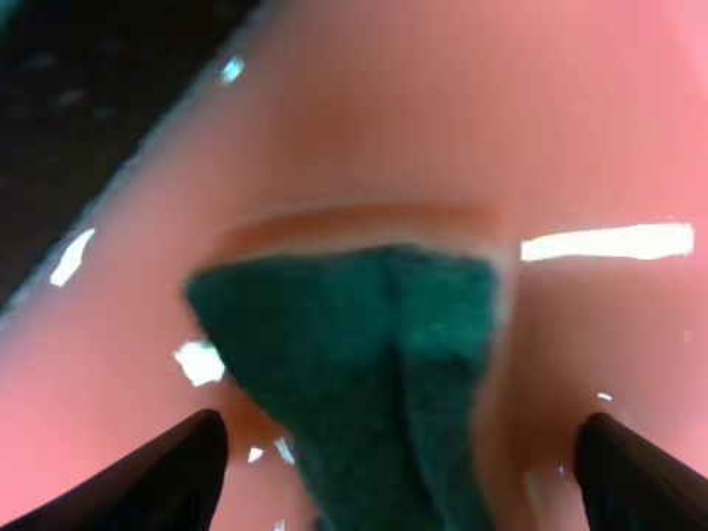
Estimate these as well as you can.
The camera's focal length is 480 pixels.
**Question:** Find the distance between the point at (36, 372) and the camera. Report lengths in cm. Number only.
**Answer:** 10.5

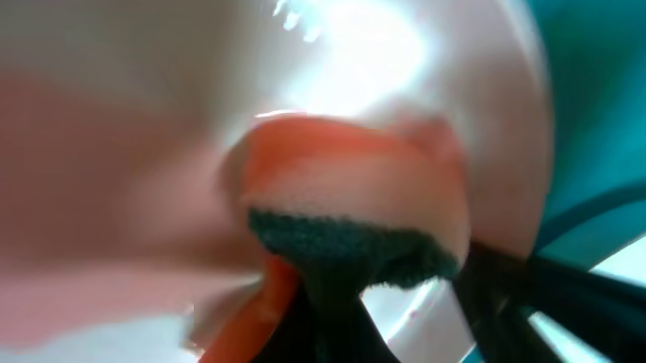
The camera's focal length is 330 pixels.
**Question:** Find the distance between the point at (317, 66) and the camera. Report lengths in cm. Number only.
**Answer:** 7.0

